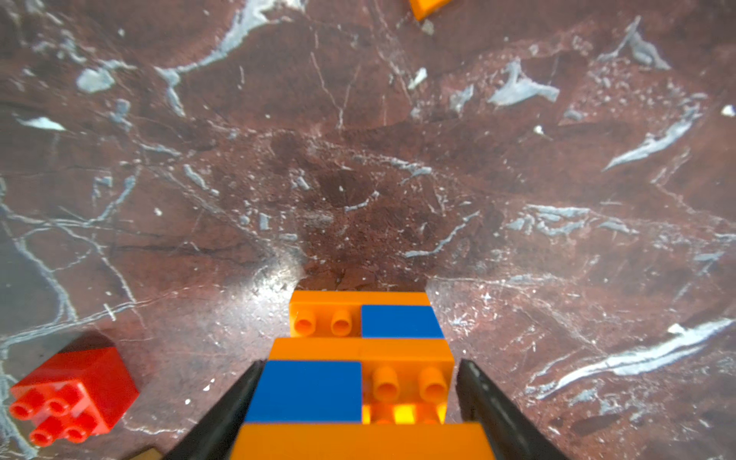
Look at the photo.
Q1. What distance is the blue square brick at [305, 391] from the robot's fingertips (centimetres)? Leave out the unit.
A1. 2.7

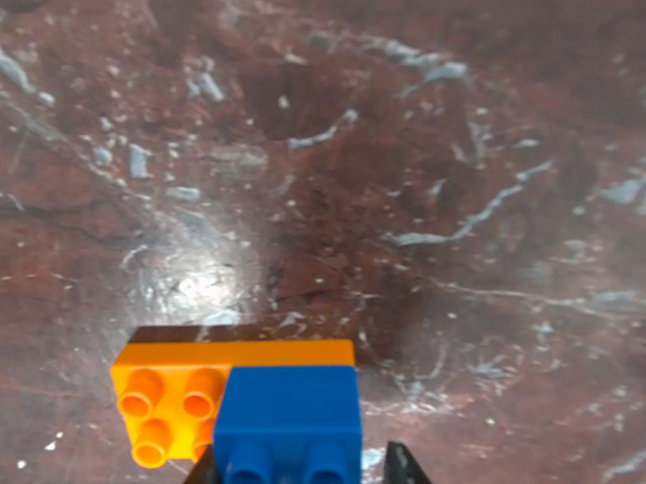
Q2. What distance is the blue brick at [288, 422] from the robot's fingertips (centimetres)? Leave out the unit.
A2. 2.1

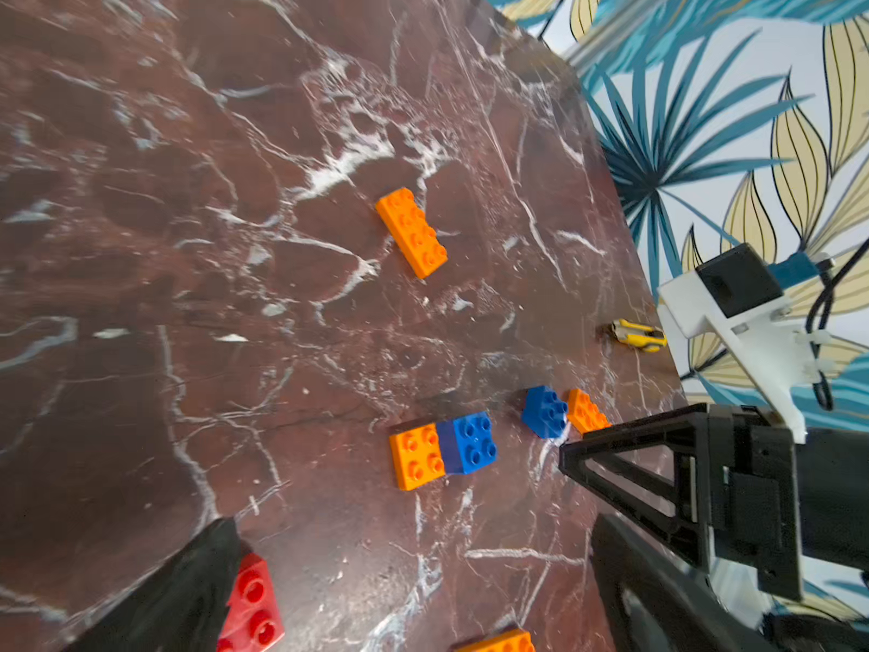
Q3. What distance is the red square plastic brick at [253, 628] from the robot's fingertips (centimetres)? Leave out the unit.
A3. 10.7

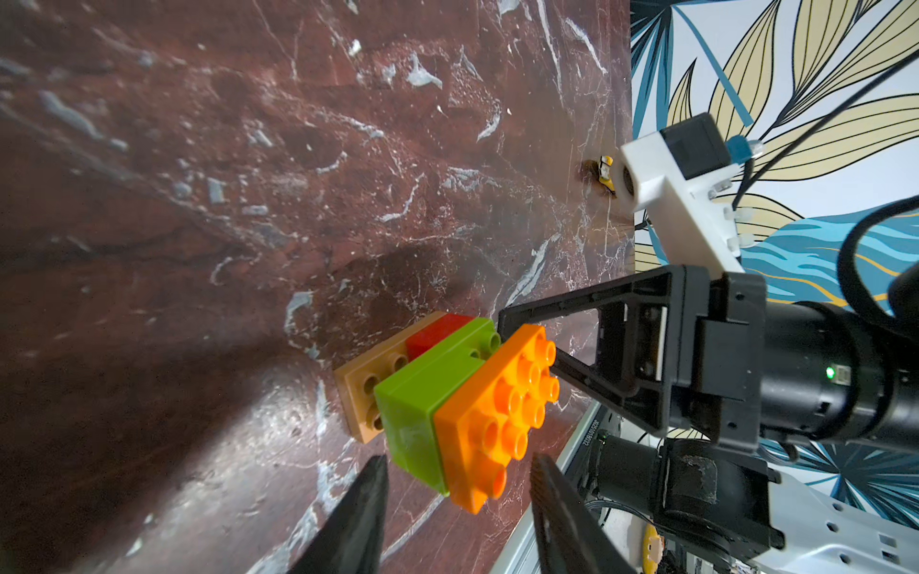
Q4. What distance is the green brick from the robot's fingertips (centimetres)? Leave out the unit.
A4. 2.5

